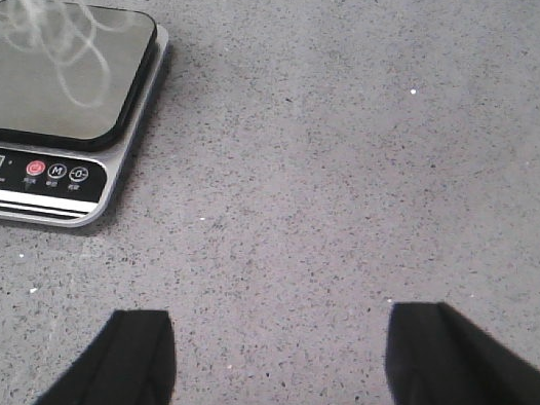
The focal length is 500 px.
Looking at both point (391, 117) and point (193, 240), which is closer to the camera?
point (193, 240)

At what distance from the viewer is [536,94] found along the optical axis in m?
0.438

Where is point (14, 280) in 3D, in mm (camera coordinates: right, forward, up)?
(-158, 315, -48)

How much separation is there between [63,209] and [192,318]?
108mm

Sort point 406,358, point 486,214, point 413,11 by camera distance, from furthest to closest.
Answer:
1. point 413,11
2. point 486,214
3. point 406,358

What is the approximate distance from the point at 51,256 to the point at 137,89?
133mm

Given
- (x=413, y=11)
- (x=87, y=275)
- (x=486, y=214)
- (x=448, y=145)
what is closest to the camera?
(x=87, y=275)

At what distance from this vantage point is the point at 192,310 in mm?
309

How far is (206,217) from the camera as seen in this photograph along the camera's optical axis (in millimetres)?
348

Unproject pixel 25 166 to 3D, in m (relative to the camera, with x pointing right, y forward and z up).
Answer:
(-0.162, 0.338, 0.024)

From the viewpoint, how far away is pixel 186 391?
0.282 m

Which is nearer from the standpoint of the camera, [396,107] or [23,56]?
[23,56]

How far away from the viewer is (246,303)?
313 mm

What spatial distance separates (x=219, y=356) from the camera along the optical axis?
29.4cm

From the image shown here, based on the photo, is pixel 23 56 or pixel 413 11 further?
pixel 413 11

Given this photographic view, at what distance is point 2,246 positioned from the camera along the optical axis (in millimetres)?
328

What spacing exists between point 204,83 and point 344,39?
0.140 metres

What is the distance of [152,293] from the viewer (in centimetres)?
31.4

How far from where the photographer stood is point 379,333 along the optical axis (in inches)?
12.07

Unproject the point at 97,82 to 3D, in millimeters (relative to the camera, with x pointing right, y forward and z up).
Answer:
(-125, 367, 86)

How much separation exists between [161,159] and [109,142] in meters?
0.041

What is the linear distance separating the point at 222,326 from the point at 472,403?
9.28 inches

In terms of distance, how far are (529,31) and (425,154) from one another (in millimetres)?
204
